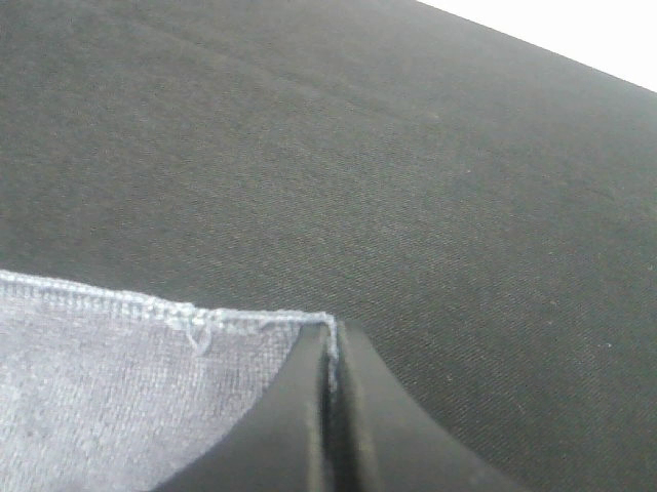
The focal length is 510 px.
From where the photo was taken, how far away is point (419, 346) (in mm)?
262

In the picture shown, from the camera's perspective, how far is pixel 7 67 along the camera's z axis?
1.029ft

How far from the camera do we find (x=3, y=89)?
301 millimetres

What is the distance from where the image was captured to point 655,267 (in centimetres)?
35.1

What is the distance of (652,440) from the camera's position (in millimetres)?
260

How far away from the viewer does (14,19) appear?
1.137ft

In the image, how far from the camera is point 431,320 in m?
0.274

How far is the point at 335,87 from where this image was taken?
390mm
